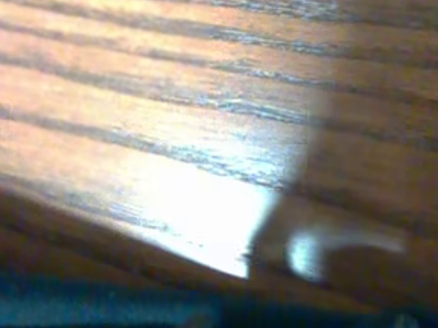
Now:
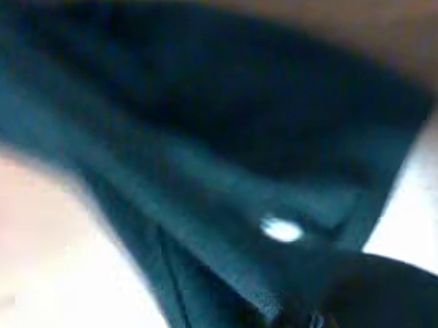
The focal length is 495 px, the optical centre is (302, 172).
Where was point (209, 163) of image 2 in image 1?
out of view
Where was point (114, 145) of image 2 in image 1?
out of view
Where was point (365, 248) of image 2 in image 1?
out of view
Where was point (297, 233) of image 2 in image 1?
out of view
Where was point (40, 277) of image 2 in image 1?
out of view
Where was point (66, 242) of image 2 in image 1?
out of view
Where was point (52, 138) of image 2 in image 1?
out of view
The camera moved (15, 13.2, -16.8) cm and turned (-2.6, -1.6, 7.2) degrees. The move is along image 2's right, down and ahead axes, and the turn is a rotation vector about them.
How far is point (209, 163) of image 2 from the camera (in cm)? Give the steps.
Match in image 1: out of view, so can't triangulate
Estimated depth ≈ 28.5 cm
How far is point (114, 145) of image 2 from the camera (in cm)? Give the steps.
Match in image 1: out of view, so can't triangulate
Estimated depth ≈ 29.0 cm
